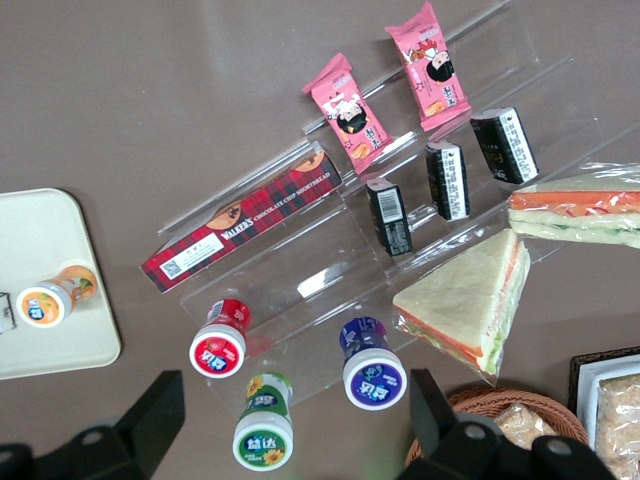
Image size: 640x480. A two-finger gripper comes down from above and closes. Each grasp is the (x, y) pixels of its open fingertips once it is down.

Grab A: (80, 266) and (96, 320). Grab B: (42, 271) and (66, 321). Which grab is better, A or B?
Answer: B

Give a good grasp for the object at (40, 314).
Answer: [[45, 266], [72, 323]]

